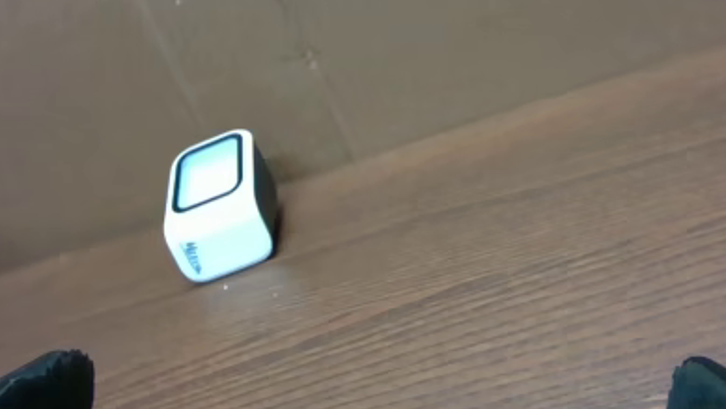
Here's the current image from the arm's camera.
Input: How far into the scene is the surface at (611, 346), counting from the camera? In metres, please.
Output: 0.317 metres
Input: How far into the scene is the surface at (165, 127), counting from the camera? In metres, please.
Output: 0.676 metres
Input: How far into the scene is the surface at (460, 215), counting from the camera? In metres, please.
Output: 0.481 metres
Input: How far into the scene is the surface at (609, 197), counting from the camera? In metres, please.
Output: 0.421 metres
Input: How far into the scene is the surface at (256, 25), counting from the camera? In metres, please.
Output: 0.596 metres
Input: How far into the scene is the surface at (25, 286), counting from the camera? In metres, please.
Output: 0.735 metres
